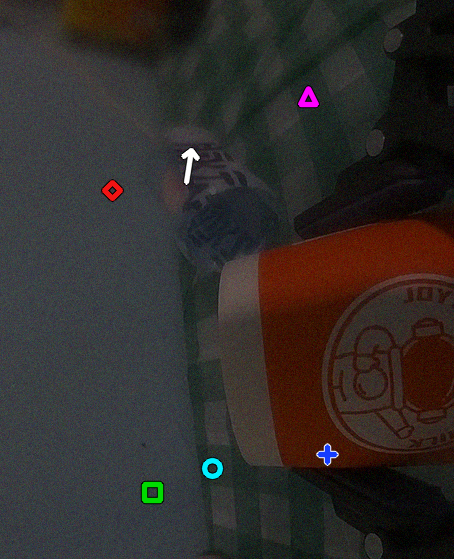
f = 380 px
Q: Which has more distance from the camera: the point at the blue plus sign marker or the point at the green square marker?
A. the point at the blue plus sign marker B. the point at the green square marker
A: B
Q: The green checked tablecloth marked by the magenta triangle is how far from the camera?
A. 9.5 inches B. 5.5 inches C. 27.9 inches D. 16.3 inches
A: A
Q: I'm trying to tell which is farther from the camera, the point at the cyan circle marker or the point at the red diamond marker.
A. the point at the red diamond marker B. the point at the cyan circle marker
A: A
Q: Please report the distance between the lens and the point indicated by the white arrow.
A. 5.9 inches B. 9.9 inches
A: B
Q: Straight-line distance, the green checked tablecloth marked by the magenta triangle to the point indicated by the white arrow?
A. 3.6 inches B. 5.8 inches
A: A
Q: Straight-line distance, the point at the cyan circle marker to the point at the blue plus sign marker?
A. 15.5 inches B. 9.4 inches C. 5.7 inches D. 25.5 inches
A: B
